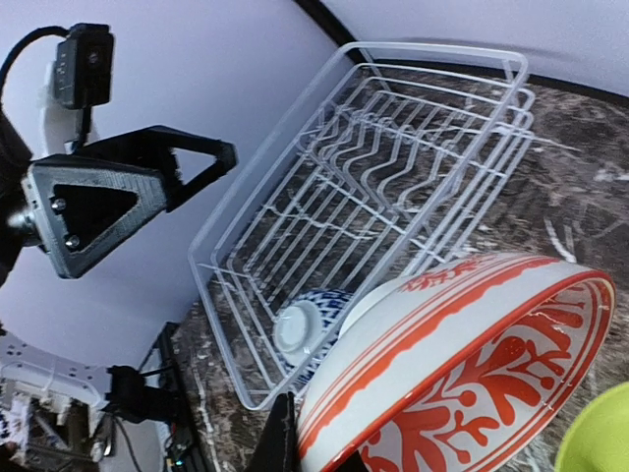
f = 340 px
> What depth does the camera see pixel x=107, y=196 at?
146 mm
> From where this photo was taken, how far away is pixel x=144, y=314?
670 mm
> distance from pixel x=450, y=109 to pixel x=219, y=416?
562 mm
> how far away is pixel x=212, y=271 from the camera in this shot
659 mm
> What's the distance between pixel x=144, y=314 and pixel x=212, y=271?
194 mm
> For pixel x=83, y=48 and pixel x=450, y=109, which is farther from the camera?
Pixel x=450, y=109
